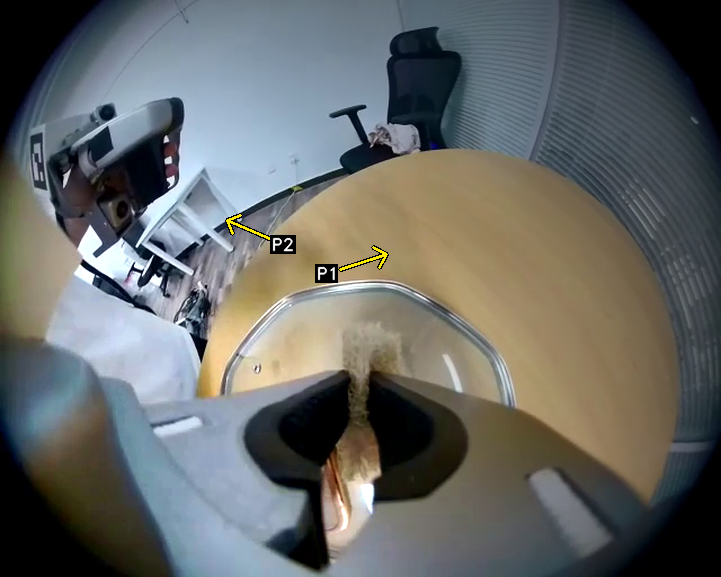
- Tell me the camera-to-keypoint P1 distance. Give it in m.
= 0.203
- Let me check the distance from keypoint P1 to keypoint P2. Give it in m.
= 2.364
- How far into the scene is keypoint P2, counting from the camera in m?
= 1.678
